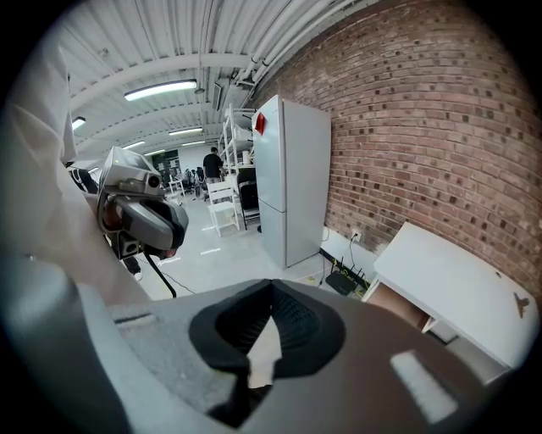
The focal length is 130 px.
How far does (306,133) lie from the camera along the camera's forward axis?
0.886 m

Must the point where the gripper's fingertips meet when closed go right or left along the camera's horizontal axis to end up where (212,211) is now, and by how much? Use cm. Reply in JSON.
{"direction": "left", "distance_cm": 94.0}

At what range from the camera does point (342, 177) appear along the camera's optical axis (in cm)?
109.2

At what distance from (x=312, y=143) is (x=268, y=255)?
4.313 ft

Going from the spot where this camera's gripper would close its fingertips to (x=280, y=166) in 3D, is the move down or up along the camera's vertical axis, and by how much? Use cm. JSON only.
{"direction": "up", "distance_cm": 41.1}

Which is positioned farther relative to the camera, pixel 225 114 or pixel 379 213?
pixel 225 114

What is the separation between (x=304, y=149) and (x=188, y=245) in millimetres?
2053

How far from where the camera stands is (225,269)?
1.367m

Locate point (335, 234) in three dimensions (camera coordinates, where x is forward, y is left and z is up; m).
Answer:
(1.305, -0.697, -0.206)

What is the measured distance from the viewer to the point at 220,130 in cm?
472.1

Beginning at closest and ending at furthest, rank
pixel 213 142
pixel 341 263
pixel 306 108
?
1. pixel 306 108
2. pixel 341 263
3. pixel 213 142

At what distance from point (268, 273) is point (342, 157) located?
1376 millimetres

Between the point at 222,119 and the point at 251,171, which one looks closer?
the point at 251,171

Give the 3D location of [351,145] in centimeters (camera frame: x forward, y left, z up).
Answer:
(91.0, -68.4, 60.1)

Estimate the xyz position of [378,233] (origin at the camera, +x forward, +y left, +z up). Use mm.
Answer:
(877, -880, -149)

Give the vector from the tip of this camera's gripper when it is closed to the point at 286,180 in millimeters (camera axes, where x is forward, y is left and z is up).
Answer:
(853, -120, 319)

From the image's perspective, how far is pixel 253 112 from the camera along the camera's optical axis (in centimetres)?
172.8

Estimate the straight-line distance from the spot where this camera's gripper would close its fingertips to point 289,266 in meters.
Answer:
1.382

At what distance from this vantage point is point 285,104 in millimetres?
727

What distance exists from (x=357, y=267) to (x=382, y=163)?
0.948 metres

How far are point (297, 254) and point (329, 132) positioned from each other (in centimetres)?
126.2

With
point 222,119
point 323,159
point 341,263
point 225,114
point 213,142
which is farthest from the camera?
point 213,142

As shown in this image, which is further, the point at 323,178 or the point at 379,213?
the point at 323,178

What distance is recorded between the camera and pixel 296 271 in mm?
1300

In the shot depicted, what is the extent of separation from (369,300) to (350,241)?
2.522ft

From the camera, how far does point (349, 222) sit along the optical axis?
3.728ft

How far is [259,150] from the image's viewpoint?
3.626 ft
